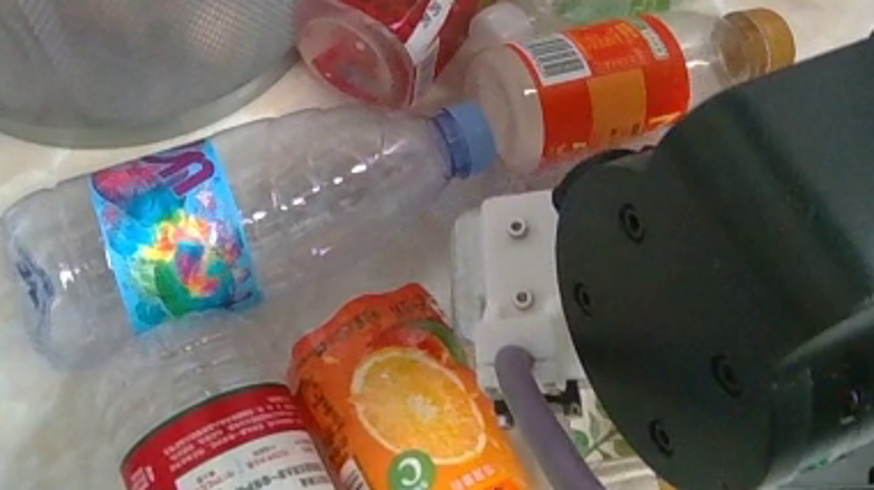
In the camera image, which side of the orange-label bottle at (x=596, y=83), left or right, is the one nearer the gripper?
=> left
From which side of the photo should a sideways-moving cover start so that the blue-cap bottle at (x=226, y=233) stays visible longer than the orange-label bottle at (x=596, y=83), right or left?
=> right
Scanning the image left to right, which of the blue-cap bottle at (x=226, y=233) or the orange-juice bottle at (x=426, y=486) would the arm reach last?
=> the orange-juice bottle
